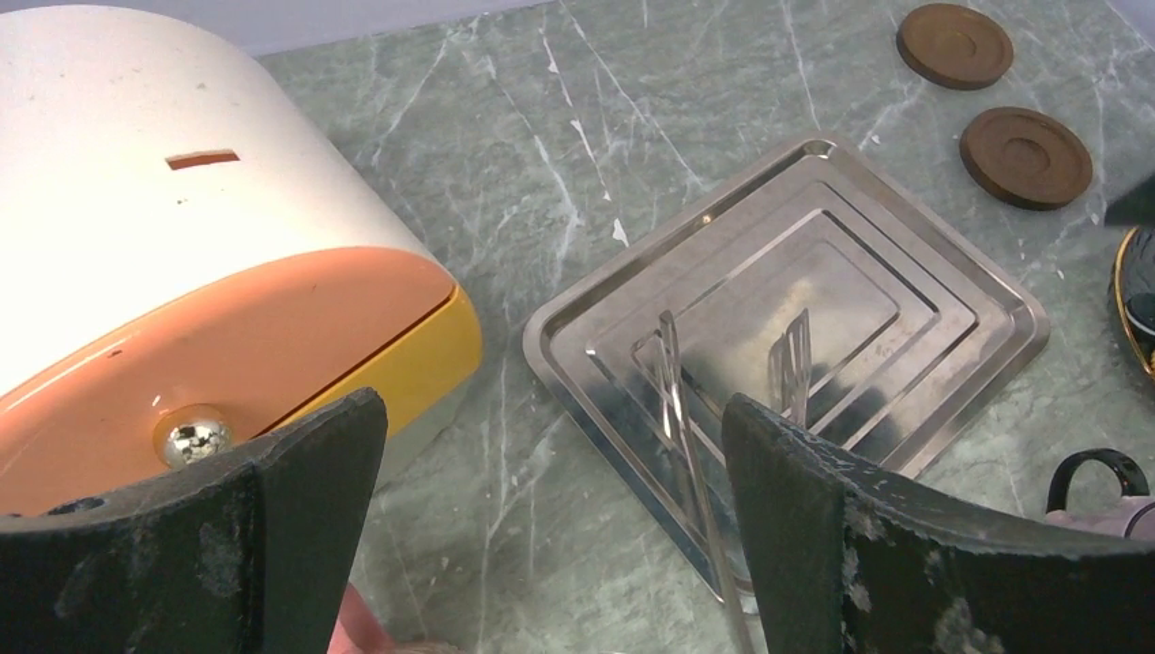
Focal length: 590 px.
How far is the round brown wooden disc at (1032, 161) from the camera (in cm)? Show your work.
Actual size ~ 11.1 cm
Edges: (966, 129), (1085, 188)
Size in the image = sqrt((1085 - 966)**2 + (188 - 129)**2) = 133 px
Depth = focal length * actual size / size in the image = 590 * 11.1 / 133 = 49.2 cm
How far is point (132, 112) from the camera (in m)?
0.21
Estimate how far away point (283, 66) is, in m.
0.55
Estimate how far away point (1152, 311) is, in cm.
44.3
